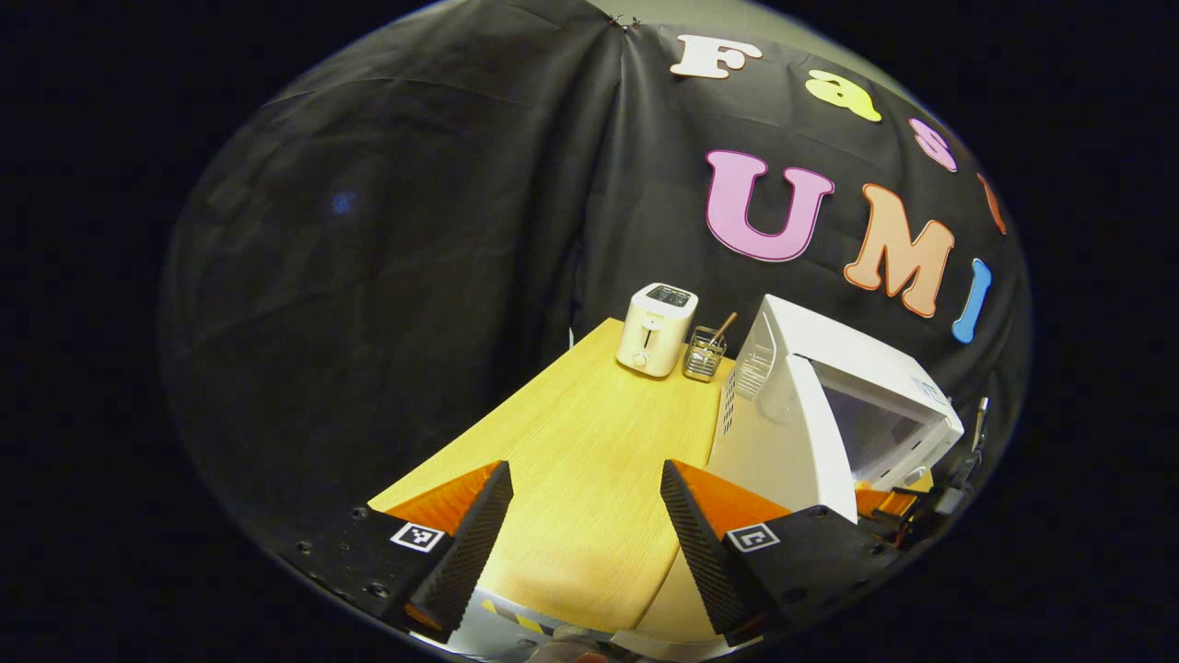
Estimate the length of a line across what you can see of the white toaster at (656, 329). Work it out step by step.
Physical size ≈ 12.1 cm
Opposite edges: (625, 319), (684, 339)
Apparent size = √((684 − 625)² + (339 − 319)²) = 62 px
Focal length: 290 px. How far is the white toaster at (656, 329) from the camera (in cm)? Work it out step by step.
Depth = focal length × physical size / apparent size = 290 × 12.1 / 62 = 56.6 cm
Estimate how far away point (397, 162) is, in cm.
27.0
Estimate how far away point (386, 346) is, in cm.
36.9
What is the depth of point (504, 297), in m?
0.557
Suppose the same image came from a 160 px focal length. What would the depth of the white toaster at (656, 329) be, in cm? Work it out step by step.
Depth = focal length × physical size / apparent size = 160 × 12.1 / 62 = 31.2 cm
